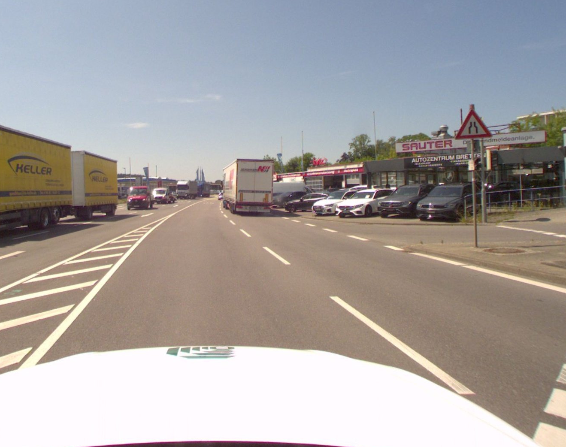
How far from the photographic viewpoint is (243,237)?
15121 millimetres

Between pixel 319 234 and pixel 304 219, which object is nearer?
pixel 319 234

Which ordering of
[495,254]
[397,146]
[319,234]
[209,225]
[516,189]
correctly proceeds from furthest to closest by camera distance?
[397,146] > [516,189] > [209,225] > [319,234] > [495,254]

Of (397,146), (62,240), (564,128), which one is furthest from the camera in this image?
(397,146)

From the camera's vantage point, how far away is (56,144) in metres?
17.7

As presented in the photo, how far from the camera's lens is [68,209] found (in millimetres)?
19938

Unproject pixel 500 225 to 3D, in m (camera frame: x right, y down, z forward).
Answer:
(8.02, 0.00, 18.26)

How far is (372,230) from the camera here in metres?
18.0

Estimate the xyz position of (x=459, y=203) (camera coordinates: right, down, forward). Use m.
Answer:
(7.70, -1.00, 21.13)

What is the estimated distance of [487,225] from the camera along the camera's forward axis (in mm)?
18672

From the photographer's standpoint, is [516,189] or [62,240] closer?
[62,240]

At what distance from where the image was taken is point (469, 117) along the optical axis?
453 inches

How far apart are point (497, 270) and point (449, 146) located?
21.7m

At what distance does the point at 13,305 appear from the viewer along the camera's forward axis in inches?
210

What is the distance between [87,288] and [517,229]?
1456 cm

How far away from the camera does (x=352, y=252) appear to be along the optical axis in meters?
11.7

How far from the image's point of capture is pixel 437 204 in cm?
2138

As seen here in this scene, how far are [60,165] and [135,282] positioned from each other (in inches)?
561

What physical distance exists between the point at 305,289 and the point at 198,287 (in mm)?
1750

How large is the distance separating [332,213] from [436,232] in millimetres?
12128

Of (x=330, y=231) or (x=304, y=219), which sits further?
(x=304, y=219)

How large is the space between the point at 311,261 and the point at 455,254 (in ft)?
11.2

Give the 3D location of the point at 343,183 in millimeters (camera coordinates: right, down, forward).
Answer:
(8836, -6379, 69037)
